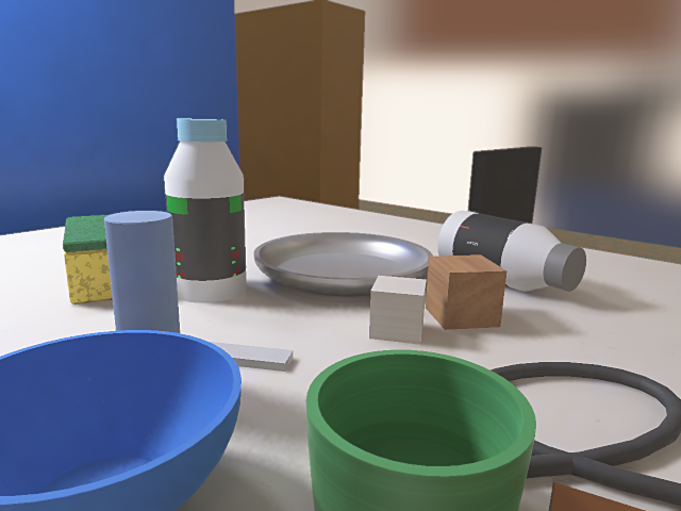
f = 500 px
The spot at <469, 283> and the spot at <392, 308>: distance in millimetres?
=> 50
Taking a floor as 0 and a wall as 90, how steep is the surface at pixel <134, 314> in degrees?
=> 90
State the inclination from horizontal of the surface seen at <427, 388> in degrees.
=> 86
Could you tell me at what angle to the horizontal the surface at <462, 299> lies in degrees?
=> 90
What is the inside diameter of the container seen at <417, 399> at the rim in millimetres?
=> 57
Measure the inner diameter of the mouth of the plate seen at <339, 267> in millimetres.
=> 127
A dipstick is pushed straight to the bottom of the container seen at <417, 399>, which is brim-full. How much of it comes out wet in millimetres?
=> 31
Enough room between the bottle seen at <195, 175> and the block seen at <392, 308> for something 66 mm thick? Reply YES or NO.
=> YES
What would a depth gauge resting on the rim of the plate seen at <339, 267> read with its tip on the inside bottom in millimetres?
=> 15
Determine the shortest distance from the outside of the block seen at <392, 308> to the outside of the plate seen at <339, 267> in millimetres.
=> 23
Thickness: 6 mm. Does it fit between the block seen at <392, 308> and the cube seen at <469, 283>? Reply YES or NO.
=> YES
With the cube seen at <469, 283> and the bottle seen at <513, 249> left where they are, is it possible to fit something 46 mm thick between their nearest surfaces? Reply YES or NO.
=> NO
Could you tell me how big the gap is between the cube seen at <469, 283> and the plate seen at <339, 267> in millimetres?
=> 18
